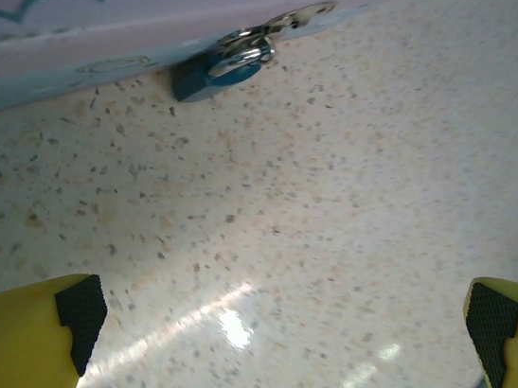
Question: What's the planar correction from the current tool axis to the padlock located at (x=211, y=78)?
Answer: Left by 0.023 metres, up by 0.042 metres

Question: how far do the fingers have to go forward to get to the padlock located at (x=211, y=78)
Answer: 0.050 metres

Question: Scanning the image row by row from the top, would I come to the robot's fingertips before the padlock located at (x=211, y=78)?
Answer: No

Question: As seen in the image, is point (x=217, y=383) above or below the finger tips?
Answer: Below

